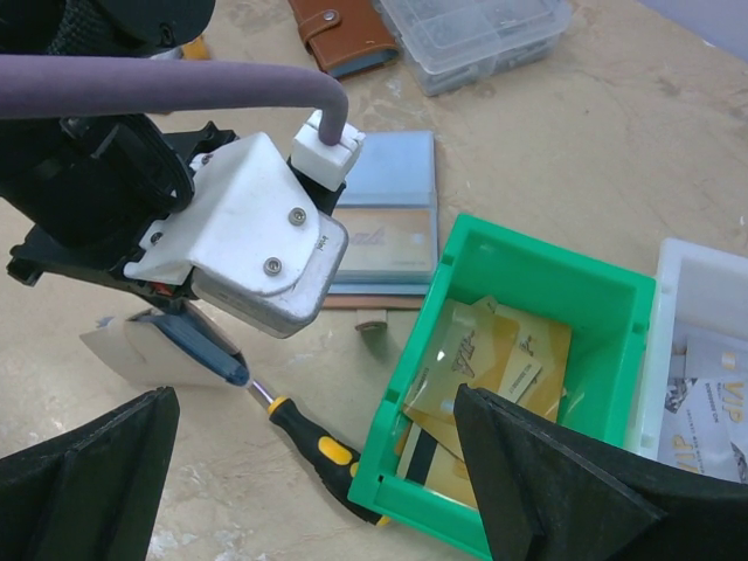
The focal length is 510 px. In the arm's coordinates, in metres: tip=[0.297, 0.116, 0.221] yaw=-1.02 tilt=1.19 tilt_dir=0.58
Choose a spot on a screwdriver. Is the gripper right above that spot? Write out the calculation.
Screwdriver: at (333, 456)
Where the gripper would land: (340, 438)
Offset right in the image ~ -0.005 m
Offset up in the image ~ -0.011 m
Image right, in the arm's axes = (cos(yaw), sin(yaw)) = (cos(-1.02), sin(-1.02)) = (0.523, -0.852)
Image up, in the arm's axes = (-sin(yaw), cos(yaw)) = (0.852, 0.523)
Move = offset right * image right + offset up * image up = -0.005 * (0.523, -0.852) + (-0.011) * (0.852, 0.523) = (-0.012, -0.001) m
Goal = tip + move = (0.297, 0.116) + (-0.012, -0.001) = (0.285, 0.115) m
Length of the move = sqrt((-0.012)**2 + (-0.001)**2) = 0.012 m
Lined up (within 0.02 m)? 0.012 < 0.02, so yes
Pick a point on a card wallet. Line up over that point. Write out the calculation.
Card wallet: at (346, 37)
Where the gripper would land: (340, 438)
Offset right in the image ~ 0.009 m
Offset up in the image ~ 0.347 m
Image right, in the arm's axes = (cos(yaw), sin(yaw)) = (cos(-1.02), sin(-1.02)) = (0.523, -0.852)
Image up, in the arm's axes = (-sin(yaw), cos(yaw)) = (0.852, 0.523)
Move = offset right * image right + offset up * image up = 0.009 * (0.523, -0.852) + 0.347 * (0.852, 0.523) = (0.300, 0.174) m
Goal = tip + move = (0.297, 0.116) + (0.300, 0.174) = (0.597, 0.290) m
Length of the move = sqrt(0.300**2 + 0.174**2) = 0.347 m
Lined up before moving (within 0.02 m)? 0.347 >= 0.02, so no
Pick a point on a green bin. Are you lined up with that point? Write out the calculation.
Green bin: at (542, 279)
Where the gripper would land: (340, 438)
Offset right in the image ~ 0.130 m
Offset up in the image ~ 0.093 m
Image right, in the arm's axes = (cos(yaw), sin(yaw)) = (cos(-1.02), sin(-1.02)) = (0.523, -0.852)
Image up, in the arm's axes = (-sin(yaw), cos(yaw)) = (0.852, 0.523)
Move = offset right * image right + offset up * image up = 0.130 * (0.523, -0.852) + 0.093 * (0.852, 0.523) = (0.147, -0.062) m
Goal = tip + move = (0.297, 0.116) + (0.147, -0.062) = (0.444, 0.054) m
Length of the move = sqrt(0.147**2 + (-0.062)**2) = 0.160 m
Lined up (within 0.02 m)? 0.160 >= 0.02, so no
